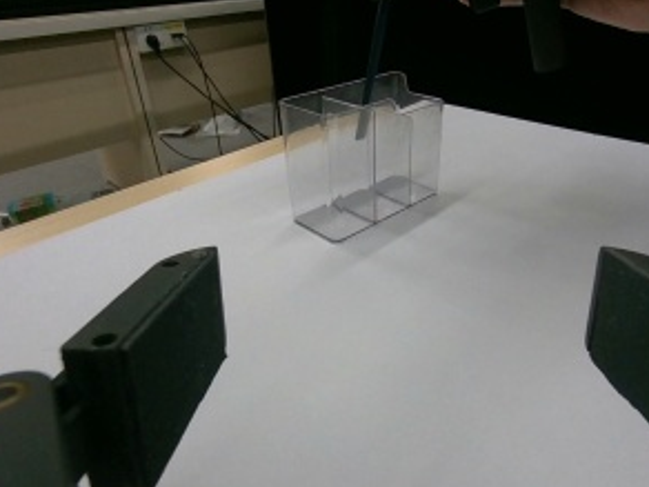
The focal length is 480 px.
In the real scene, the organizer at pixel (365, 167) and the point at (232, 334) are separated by 0.154 metres, point to point.
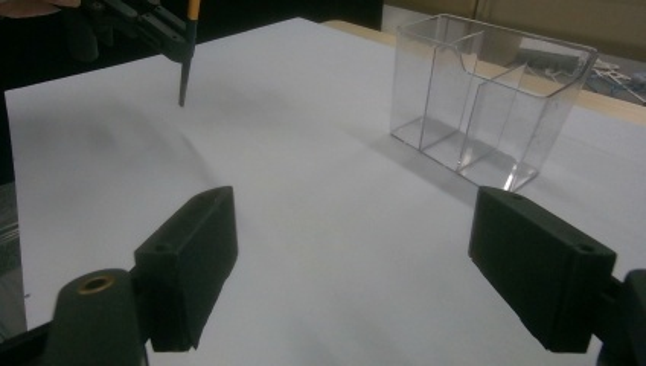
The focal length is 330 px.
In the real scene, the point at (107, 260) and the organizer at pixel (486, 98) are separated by 0.291 metres, point to point.
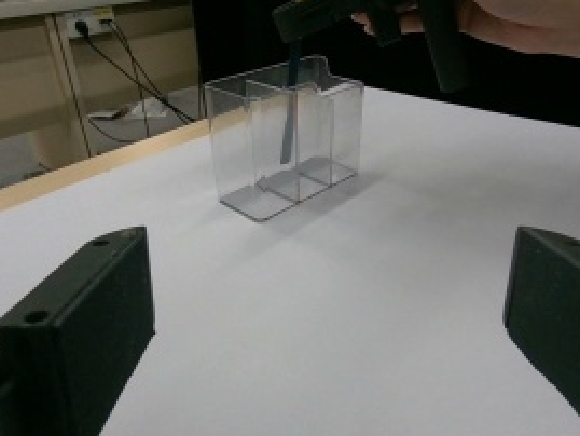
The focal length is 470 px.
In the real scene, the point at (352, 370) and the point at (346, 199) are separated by 0.187 metres, point to point.
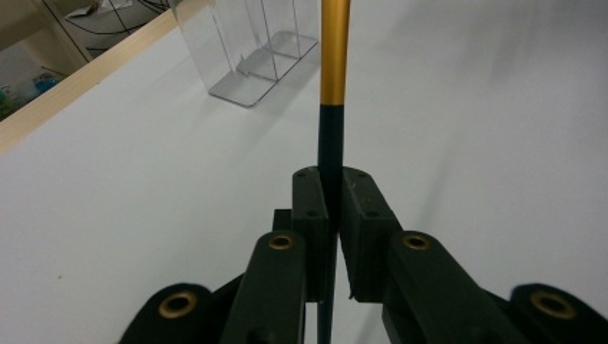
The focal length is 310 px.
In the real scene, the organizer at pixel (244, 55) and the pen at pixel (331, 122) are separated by 0.194 metres, point to point.
